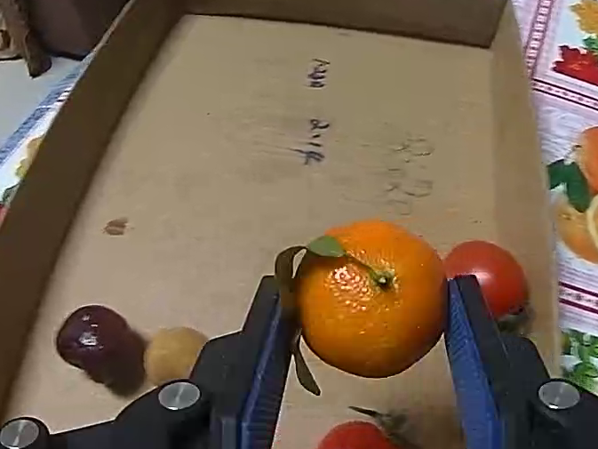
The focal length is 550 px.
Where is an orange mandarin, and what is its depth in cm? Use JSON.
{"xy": [372, 301], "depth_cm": 10.5}
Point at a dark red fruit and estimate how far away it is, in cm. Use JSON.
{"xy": [92, 341], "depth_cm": 16.9}
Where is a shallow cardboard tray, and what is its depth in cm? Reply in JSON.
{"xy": [235, 137], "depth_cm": 26.1}
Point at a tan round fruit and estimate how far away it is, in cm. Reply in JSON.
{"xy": [172, 355], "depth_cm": 16.8}
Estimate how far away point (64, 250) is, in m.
0.216
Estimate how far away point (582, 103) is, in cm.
29.5
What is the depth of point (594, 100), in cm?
29.7
